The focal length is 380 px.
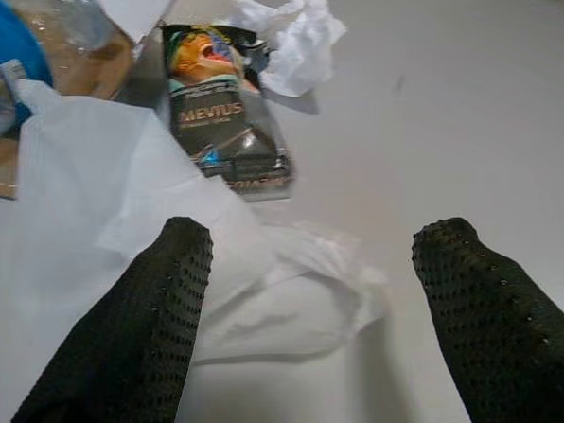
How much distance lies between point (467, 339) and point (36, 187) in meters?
0.128

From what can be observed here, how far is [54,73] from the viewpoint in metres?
0.173

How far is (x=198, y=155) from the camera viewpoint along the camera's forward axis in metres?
0.162

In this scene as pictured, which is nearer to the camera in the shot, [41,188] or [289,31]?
[41,188]

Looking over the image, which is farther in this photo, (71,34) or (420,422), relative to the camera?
(71,34)

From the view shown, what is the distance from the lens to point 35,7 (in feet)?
0.582

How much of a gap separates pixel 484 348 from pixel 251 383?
0.078m

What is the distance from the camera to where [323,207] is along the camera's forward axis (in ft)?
0.598

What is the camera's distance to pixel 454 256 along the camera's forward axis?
8.2cm

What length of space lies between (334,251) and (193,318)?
0.282ft

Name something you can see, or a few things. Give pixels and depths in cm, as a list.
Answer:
- dark cigarette pack (220, 108): 17.3 cm
- thin white plastic sheet (127, 192): 12.5 cm
- crumpled white tissue (293, 42): 23.0 cm

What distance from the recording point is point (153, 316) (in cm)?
6.3

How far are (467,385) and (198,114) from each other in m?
0.144

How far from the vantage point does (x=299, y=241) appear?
6.06 inches

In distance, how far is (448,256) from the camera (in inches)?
3.33

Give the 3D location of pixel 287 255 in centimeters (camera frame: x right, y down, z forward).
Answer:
(0.2, 1.7, 15.0)

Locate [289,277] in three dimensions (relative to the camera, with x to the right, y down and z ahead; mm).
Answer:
(3, 25, 146)

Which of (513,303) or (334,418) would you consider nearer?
(513,303)
